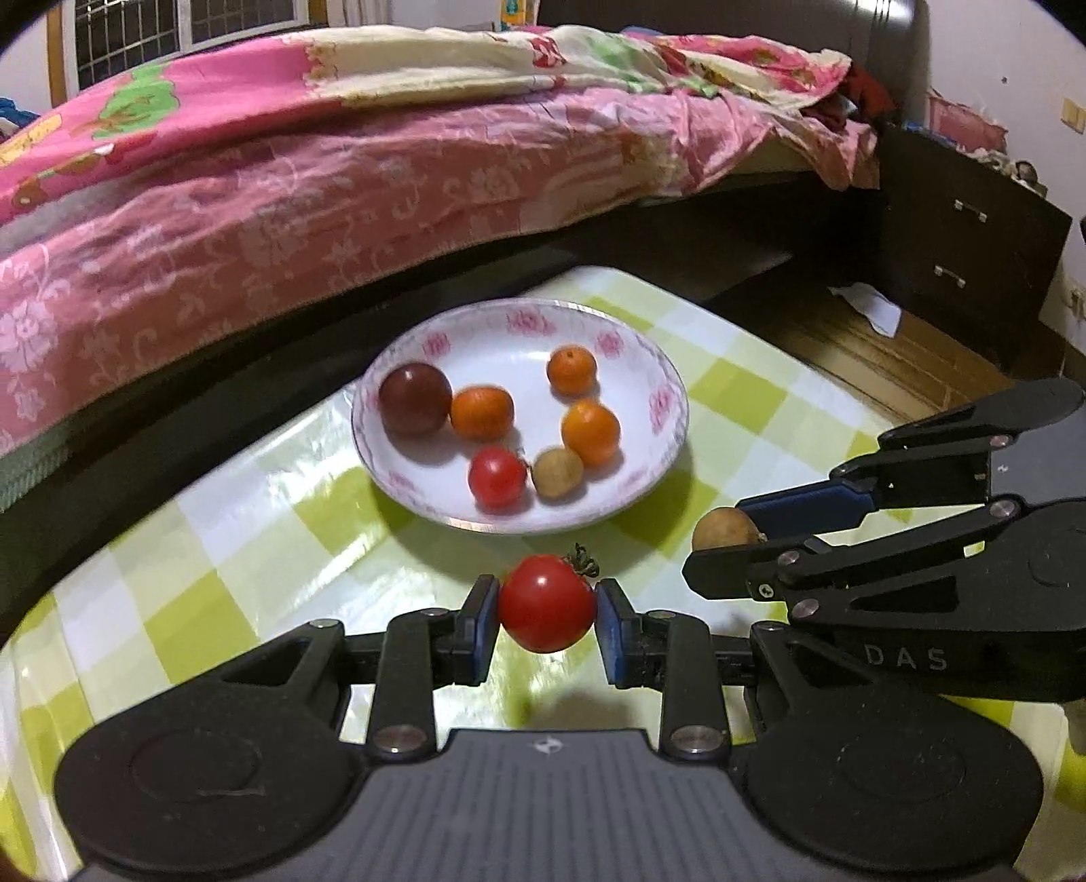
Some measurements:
Would pulling the brown fruit at (723, 531) to the left bring it closer to the centre of the photo?
Yes.
Tallying items from right to left across the image, does the dark plum get tallied before the brown fruit at (723, 531)?
No.
Which wording, farther from or closer to, turns 'the dark plum is ___ the lens than the brown fruit at (723, 531)' into a correct statement?
Farther from.
